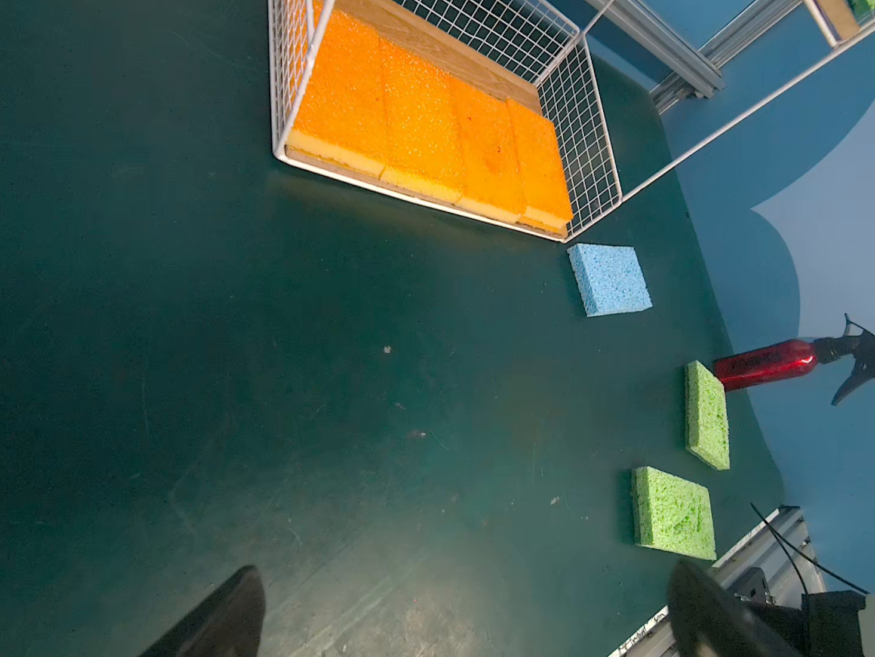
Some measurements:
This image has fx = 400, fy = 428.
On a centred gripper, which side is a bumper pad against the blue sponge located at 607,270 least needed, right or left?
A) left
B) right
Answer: A
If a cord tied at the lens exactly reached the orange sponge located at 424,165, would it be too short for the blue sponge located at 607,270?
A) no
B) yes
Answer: B
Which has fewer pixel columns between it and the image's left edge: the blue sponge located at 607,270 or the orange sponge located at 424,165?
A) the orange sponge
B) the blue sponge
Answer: A
